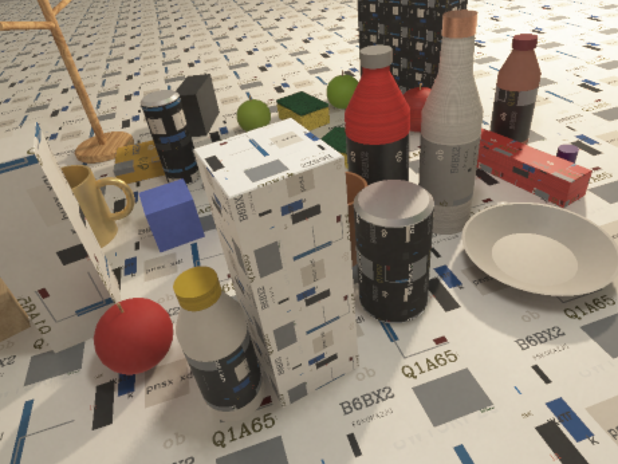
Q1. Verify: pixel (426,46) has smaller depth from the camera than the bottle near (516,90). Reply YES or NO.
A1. NO.

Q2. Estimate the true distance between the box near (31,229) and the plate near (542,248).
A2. 487 mm.

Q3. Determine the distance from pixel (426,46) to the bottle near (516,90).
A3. 197 mm.

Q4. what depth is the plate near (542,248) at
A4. 469 mm.

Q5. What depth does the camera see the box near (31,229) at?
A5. 360 mm.

